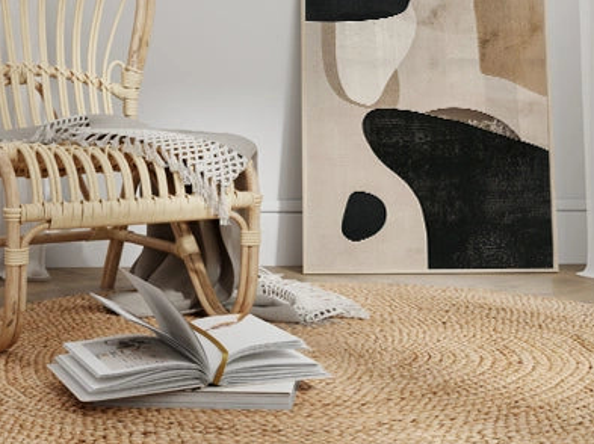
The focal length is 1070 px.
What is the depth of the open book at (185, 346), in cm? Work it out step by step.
Edges: (49, 363), (329, 373)
Physical span ≈ 40.2 cm
Span in pixels = √((329 − 49)² + (373 − 363)²) = 280 px
Distance = focal length × physical span / span in pixels = 1070 × 40.2 / 280 = 153.6 cm
